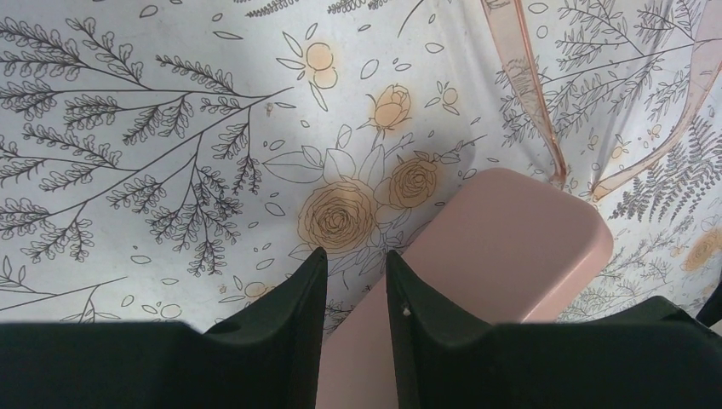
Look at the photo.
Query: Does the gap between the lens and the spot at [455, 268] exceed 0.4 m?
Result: No
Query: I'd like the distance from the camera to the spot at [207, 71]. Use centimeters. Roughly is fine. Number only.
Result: 13
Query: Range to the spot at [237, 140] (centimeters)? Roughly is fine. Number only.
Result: 14
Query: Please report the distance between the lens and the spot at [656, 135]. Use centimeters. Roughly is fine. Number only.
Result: 24
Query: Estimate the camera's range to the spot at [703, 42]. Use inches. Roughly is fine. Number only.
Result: 9
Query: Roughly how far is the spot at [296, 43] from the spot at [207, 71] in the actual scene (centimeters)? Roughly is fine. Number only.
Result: 3
